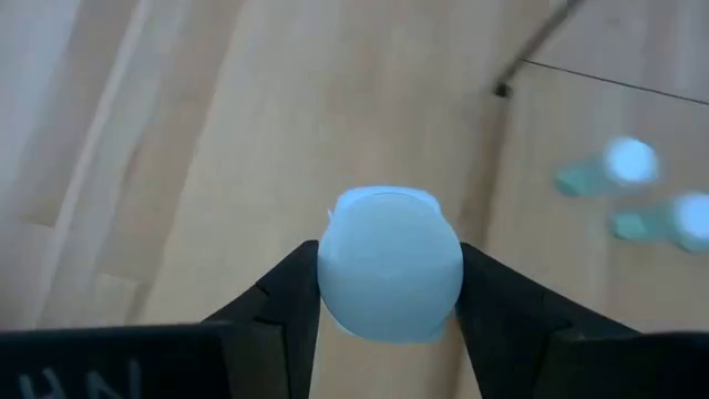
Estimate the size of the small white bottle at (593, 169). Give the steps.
Physical size ≈ 6.6 cm
Opposite edges: (555, 179), (654, 155)
Apparent size = √((654 - 555)² + (179 - 155)²) = 102 px
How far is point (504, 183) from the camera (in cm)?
27.1
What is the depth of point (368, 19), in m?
0.33
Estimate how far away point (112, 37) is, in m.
0.32
